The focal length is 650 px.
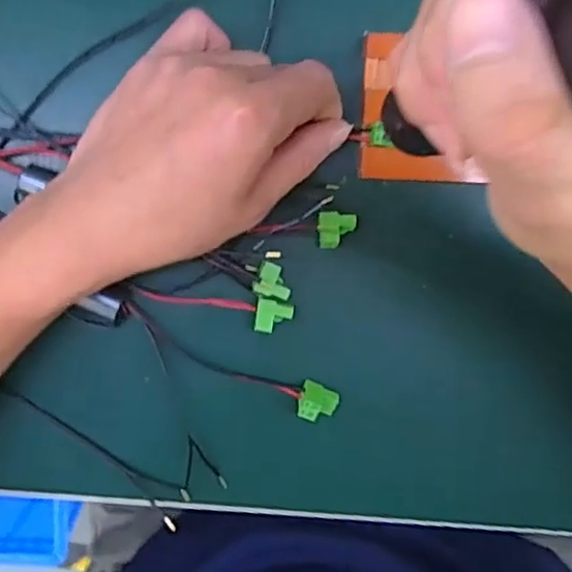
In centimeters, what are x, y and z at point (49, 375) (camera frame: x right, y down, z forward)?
(-12.4, 4.6, 33.7)

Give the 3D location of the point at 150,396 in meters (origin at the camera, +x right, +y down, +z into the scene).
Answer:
(-0.072, 0.057, 0.347)

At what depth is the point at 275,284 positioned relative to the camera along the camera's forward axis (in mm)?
330

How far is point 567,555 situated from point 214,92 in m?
0.42

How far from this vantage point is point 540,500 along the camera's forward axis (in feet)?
1.18

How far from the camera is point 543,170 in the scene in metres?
0.15

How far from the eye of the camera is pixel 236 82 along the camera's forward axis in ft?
0.86

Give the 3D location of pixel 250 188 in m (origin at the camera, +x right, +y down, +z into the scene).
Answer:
(-0.015, -0.042, 0.278)

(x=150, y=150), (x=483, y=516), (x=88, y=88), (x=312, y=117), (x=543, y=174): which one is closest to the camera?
(x=543, y=174)

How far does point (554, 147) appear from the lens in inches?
5.55

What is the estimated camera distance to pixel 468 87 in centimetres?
14.1

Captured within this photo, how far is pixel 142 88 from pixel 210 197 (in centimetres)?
6.1

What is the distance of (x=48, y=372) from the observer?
33.7 centimetres

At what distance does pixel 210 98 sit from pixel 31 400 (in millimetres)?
184

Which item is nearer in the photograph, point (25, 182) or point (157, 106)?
point (157, 106)

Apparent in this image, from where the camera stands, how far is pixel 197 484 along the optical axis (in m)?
0.34

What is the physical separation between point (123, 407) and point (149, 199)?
5.28 inches

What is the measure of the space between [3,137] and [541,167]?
27.1 cm

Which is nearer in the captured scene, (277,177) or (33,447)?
(277,177)

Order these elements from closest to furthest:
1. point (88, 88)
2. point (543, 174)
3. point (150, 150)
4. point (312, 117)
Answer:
1. point (543, 174)
2. point (150, 150)
3. point (312, 117)
4. point (88, 88)

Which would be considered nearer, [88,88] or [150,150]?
[150,150]

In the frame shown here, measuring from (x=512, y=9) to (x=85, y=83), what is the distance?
0.814ft

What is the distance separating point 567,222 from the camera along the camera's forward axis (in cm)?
16.6
